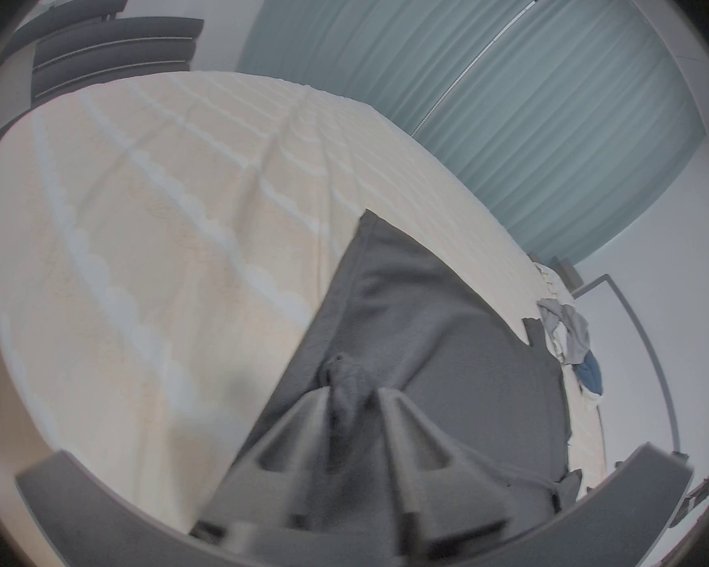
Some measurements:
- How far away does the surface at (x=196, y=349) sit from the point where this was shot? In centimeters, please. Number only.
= 8.5
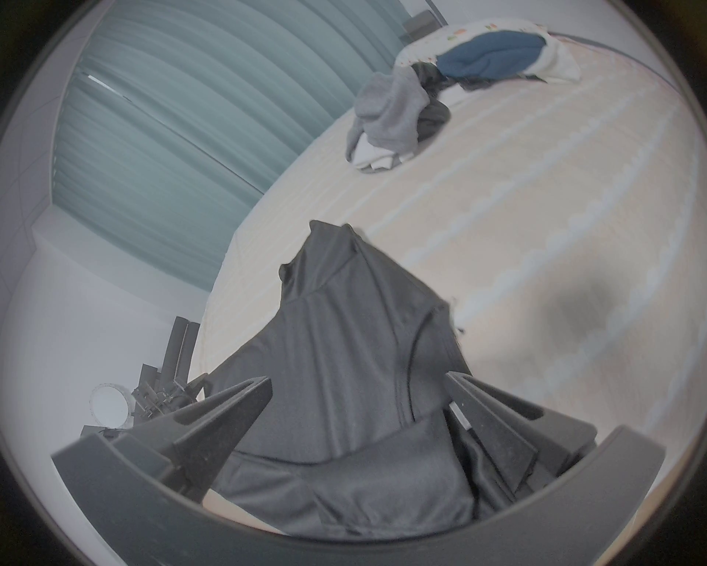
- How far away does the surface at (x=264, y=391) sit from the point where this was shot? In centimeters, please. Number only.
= 8.1
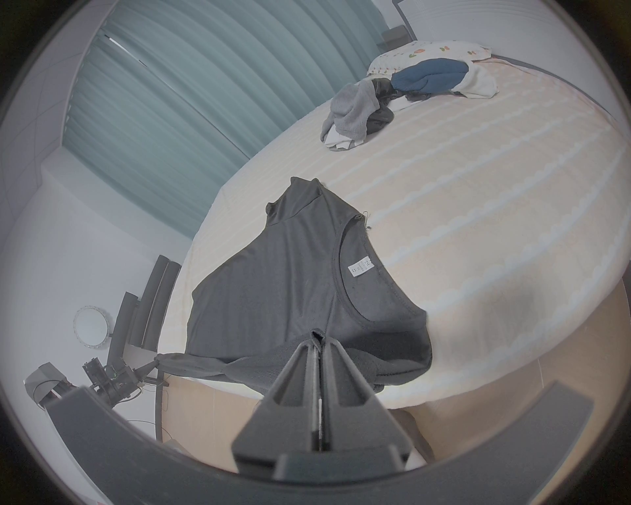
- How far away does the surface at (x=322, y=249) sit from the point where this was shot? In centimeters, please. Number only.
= 27.9
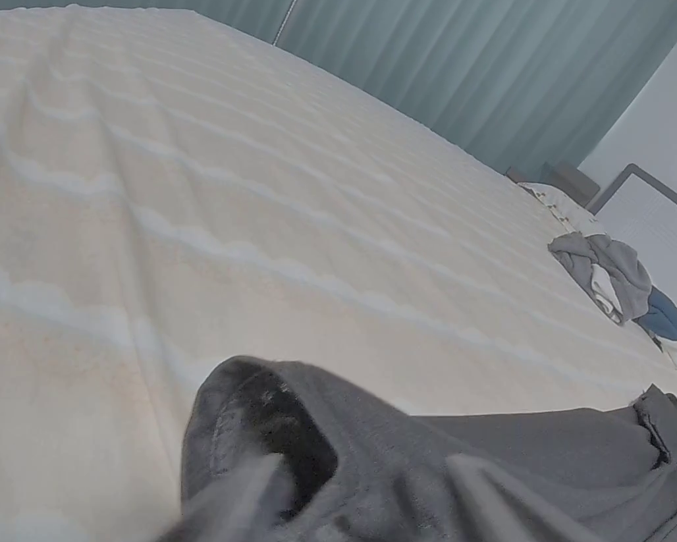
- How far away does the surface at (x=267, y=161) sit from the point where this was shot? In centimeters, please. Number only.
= 28.5
